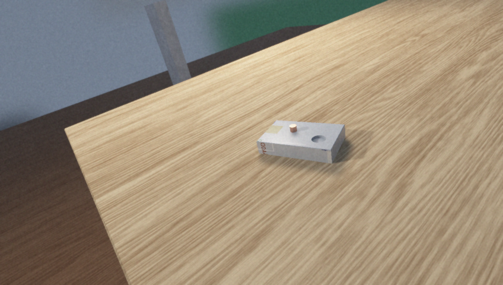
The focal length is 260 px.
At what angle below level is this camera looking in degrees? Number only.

29

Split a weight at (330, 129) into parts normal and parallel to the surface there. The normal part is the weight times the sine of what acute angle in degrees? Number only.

90

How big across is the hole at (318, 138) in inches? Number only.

0.6

